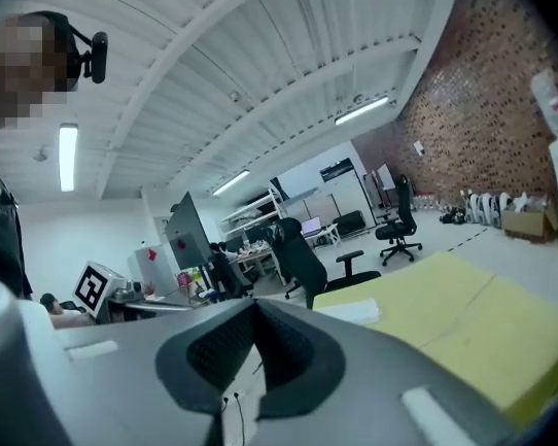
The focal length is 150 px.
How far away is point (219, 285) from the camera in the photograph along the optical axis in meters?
1.880

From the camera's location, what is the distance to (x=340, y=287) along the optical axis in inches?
46.67

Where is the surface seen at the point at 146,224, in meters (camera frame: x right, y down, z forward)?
(-2.608, 0.029, 2.431)

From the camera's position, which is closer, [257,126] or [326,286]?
[326,286]

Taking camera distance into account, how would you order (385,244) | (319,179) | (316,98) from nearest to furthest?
(316,98), (385,244), (319,179)

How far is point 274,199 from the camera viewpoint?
11.441 ft

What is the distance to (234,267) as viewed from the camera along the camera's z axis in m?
1.908

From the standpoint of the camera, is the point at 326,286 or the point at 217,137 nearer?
the point at 326,286

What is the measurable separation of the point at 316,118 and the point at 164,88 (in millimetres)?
2861

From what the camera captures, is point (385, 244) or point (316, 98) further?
point (385, 244)

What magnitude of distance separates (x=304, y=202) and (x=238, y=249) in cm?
255.5

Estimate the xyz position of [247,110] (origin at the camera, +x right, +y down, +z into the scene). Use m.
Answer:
(-0.440, -1.727, 2.033)

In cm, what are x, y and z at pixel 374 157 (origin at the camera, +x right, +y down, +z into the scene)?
(367.8, -246.5, 528.4)

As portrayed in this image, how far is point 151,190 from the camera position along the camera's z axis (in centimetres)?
260.3

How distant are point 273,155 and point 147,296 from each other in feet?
12.212

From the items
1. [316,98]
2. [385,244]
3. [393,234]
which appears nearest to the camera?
[393,234]

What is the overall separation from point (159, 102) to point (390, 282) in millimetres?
2476

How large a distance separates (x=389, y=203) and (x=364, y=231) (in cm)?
260.6

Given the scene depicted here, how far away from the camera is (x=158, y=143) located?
1.747 meters

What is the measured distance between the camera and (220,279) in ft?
6.096

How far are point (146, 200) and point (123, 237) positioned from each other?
2.921ft

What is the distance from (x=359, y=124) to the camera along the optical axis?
3.211 metres

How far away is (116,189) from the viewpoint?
2.007 m
